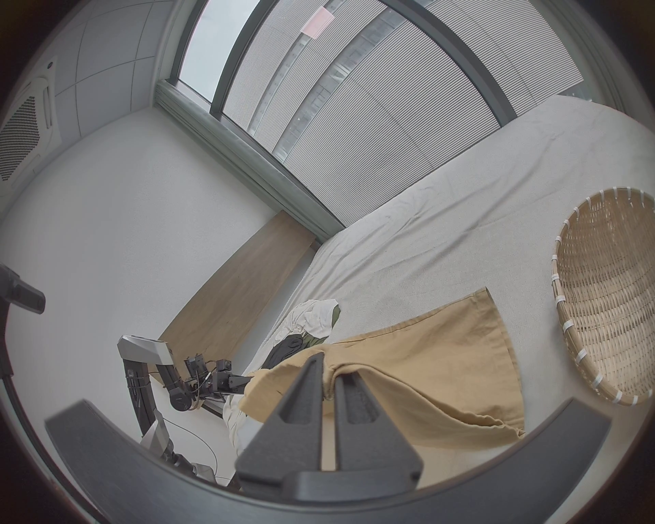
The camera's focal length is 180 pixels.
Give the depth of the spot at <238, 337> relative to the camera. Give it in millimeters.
935 mm or so.
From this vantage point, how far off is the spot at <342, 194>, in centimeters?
Looks like 131.7 cm.
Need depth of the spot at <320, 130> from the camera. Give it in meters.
It's 1.046 m away.
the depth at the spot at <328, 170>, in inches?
48.5 in from the camera.
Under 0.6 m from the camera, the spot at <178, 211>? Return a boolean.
false
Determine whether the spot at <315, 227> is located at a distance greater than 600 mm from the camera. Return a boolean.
true
